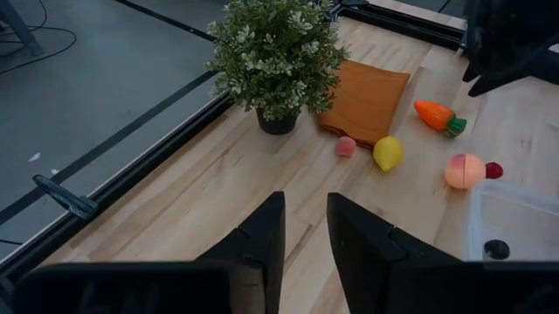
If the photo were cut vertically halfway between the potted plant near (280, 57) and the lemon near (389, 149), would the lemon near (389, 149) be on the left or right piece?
Right

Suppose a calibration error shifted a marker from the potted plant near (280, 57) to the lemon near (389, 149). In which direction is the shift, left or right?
Right

